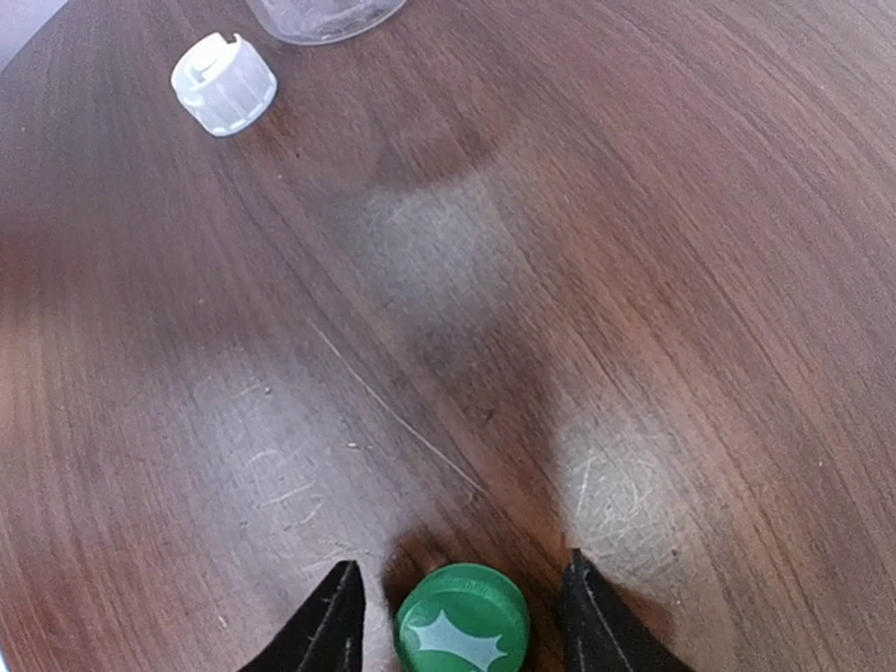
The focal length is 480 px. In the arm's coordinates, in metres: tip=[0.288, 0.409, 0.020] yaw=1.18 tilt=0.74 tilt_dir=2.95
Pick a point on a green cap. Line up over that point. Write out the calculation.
Green cap: at (462, 622)
Spot straight below the gripper: (462, 587)
Error right in the image ≈ 0.001 m
Error up in the image ≈ -0.007 m
Image right, in the arm's axes = (cos(yaw), sin(yaw)) = (cos(1.18), sin(1.18)) = (0.381, 0.925)
Image up, in the arm's axes = (-sin(yaw), cos(yaw)) = (-0.925, 0.381)
Move = error right × image right + error up × image up = 0.001 × (0.381, 0.925) + (-0.007) × (-0.925, 0.381) = (0.007, -0.002) m
Goal = tip + move = (0.288, 0.409) + (0.007, -0.002) = (0.295, 0.407) m
Distance to move = √(0.007² + (-0.002)²) = 0.007 m
Lined up before the move (within 0.02 m)? 0.007 < 0.02, so yes
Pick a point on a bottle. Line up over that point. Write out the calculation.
Bottle: at (300, 21)
Spot straight below the gripper: (462, 587)
Error right in the image ≈ -0.051 m
Error up in the image ≈ 0.171 m
Image right, in the arm's axes = (cos(yaw), sin(yaw)) = (cos(1.18), sin(1.18)) = (0.381, 0.925)
Image up, in the arm's axes = (-sin(yaw), cos(yaw)) = (-0.925, 0.381)
Move = error right × image right + error up × image up = -0.051 × (0.381, 0.925) + 0.171 × (-0.925, 0.381) = (-0.178, 0.018) m
Goal = tip + move = (0.288, 0.409) + (-0.178, 0.018) = (0.110, 0.427) m
Distance to move = √((-0.178)² + 0.018²) = 0.179 m
Lined up before the move (within 0.02 m)? 0.179 ≥ 0.02, so no
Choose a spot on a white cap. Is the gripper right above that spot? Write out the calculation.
White cap: at (221, 80)
Spot straight below the gripper: (462, 587)
Error right in the image ≈ -0.074 m
Error up in the image ≈ 0.146 m
Image right, in the arm's axes = (cos(yaw), sin(yaw)) = (cos(1.18), sin(1.18)) = (0.381, 0.925)
Image up, in the arm's axes = (-sin(yaw), cos(yaw)) = (-0.925, 0.381)
Move = error right × image right + error up × image up = -0.074 × (0.381, 0.925) + 0.146 × (-0.925, 0.381) = (-0.163, -0.013) m
Goal = tip + move = (0.288, 0.409) + (-0.163, -0.013) = (0.125, 0.396) m
Distance to move = √((-0.163)² + (-0.013)²) = 0.164 m
Lined up (within 0.02 m)? 0.164 ≥ 0.02, so no
